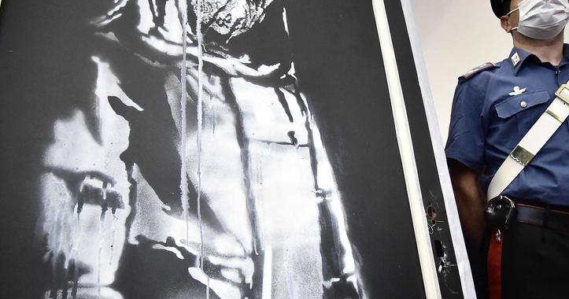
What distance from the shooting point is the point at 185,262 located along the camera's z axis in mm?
508

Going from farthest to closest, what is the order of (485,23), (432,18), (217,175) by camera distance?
(432,18), (485,23), (217,175)

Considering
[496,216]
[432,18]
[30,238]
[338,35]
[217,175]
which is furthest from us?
[432,18]

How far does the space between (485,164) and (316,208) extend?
23.6 inches

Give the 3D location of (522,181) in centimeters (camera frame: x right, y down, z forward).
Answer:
(51, 7, 88)

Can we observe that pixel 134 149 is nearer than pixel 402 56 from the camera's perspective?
Yes

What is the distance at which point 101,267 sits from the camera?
476mm

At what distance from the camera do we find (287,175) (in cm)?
60

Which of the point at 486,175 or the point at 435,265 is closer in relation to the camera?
the point at 435,265

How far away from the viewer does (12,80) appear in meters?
0.50

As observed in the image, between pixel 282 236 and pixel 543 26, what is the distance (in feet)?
2.95

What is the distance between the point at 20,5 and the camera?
534 millimetres

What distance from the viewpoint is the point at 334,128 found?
25.9 inches

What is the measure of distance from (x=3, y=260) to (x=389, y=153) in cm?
53

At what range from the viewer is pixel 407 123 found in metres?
0.70

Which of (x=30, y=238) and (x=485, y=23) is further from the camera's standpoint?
(x=485, y=23)

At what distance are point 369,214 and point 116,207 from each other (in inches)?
13.7

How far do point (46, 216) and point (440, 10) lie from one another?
7.83 ft

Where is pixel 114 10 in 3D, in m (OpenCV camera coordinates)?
(-0.23, -0.19, 0.58)

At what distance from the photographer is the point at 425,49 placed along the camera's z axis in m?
2.52

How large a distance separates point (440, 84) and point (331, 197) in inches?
76.8

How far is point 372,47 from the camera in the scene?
75 cm

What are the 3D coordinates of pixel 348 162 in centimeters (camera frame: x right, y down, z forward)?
(10, 2, 64)
